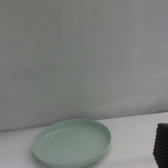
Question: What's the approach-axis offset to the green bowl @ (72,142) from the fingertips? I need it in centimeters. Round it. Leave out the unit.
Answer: 33

